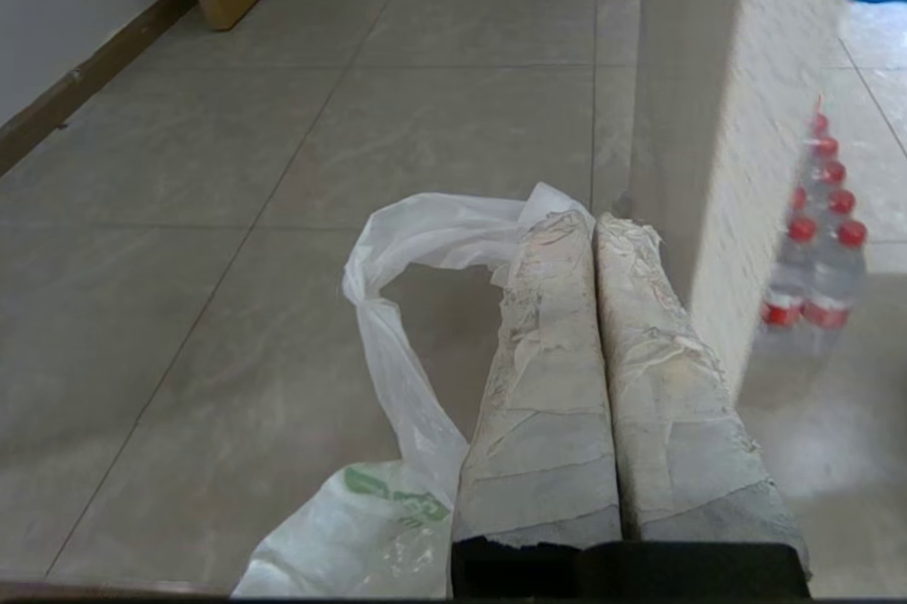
Edge to edge, how wide is the bottle at pixel column 839, row 248?
2.4 in
What's the range from the camera to the bottle at pixel column 839, row 248?
31.1 in
